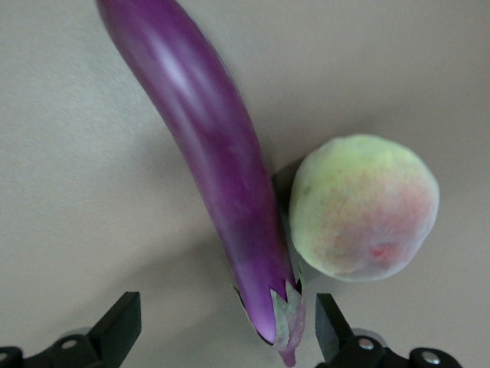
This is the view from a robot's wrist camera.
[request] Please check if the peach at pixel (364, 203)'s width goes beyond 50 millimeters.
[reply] yes
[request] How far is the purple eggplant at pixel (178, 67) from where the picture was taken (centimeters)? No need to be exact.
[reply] That's 13 centimeters.
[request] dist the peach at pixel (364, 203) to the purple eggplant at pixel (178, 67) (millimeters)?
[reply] Somewhere around 105 millimeters.
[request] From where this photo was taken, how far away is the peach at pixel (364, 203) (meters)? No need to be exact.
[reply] About 0.14 meters from the camera.
